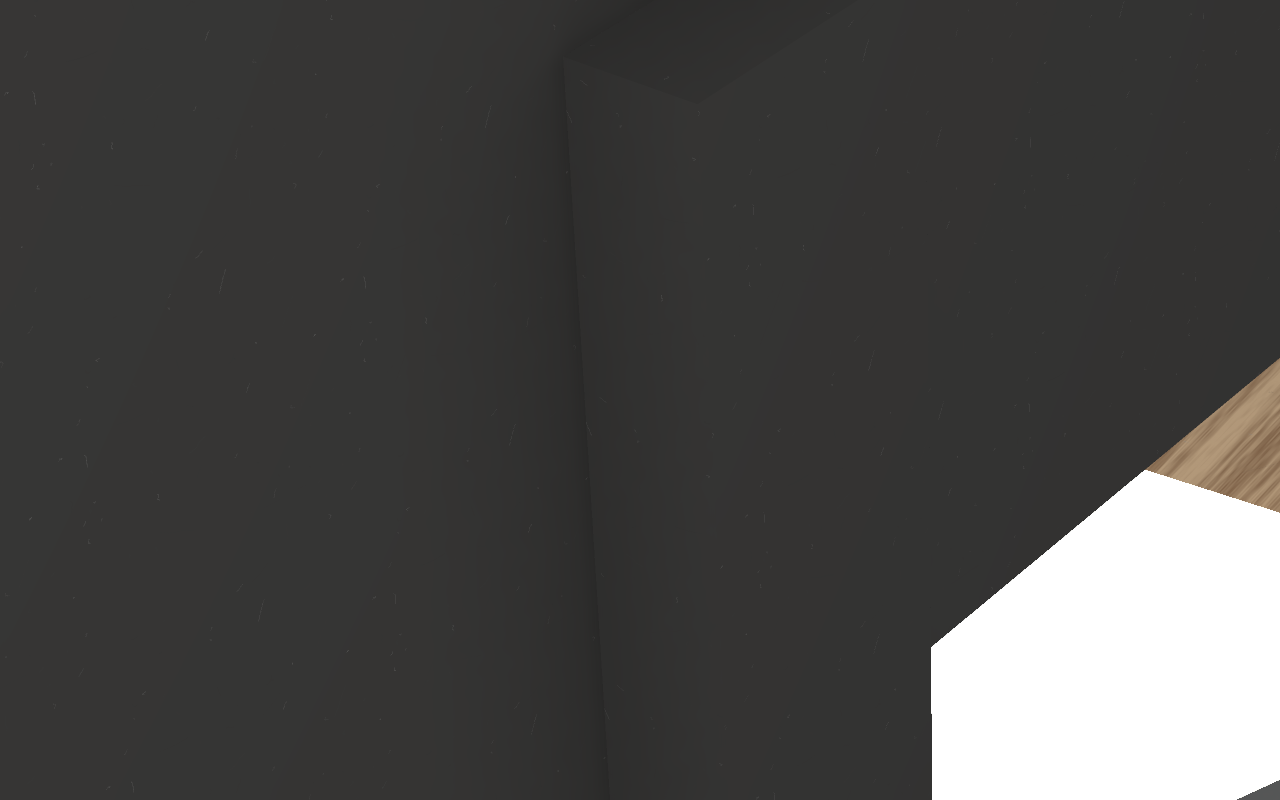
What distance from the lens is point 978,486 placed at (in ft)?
2.459

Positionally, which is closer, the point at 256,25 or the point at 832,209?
the point at 256,25

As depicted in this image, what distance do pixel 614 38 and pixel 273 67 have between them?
0.228ft

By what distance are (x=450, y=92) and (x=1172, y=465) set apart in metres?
1.870

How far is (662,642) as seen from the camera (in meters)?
0.655

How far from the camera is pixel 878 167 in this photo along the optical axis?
2.090 ft

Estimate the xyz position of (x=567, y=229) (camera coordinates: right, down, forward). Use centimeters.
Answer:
(-1.1, -2.5, 62.4)

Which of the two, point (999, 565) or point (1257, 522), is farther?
point (1257, 522)

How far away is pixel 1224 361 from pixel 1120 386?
0.129 feet

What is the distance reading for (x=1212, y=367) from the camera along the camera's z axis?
0.808 meters

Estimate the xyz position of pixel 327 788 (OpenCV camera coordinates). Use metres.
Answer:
(-0.047, 0.058, 0.622)

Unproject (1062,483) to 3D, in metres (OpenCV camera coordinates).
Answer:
(0.078, 0.015, 0.774)

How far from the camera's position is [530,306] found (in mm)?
623

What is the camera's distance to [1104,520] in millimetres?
989

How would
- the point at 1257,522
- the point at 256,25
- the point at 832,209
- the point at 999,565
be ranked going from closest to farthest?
the point at 256,25, the point at 832,209, the point at 999,565, the point at 1257,522

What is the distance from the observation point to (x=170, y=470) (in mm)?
569

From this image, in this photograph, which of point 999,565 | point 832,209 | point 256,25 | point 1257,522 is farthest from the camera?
point 1257,522

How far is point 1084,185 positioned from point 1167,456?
170.9 centimetres

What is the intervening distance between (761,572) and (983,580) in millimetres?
122

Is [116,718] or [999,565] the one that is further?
[999,565]

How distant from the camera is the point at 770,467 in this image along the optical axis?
2.100 feet

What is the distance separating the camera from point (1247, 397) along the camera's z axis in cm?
248.5

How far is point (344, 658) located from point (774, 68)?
0.352 feet
